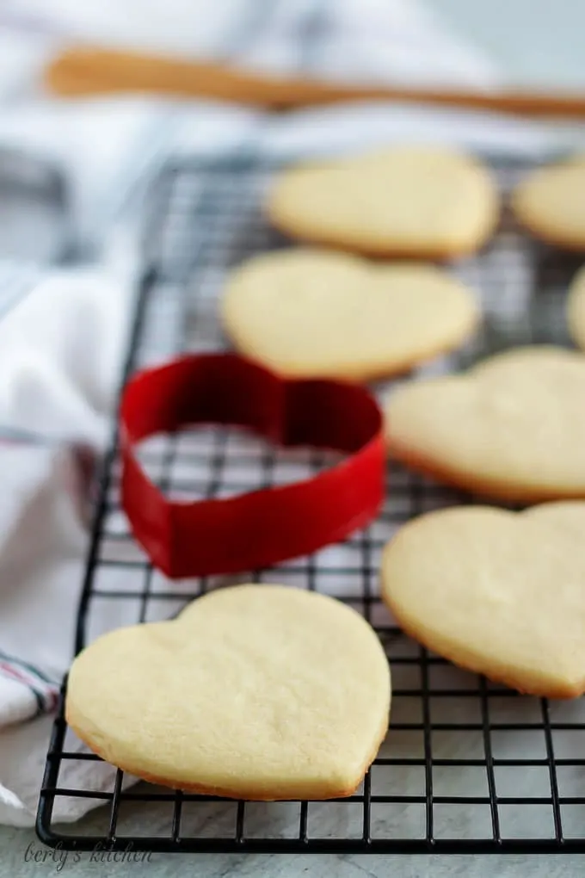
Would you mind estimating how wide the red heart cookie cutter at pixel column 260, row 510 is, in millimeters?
About 74 millimeters, judging by the image.
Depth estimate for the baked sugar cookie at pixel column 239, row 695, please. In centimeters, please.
43.6 centimeters, roughly.
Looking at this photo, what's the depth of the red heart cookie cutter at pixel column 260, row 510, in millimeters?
Somewhere near 487 millimeters.
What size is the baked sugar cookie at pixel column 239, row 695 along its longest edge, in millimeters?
Probably 77 millimeters.
